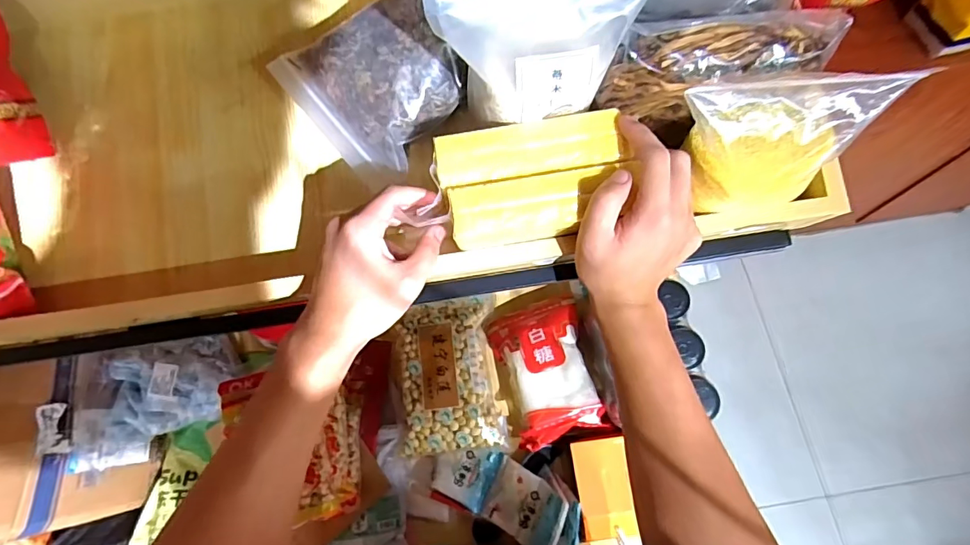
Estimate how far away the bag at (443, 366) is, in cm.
65.4
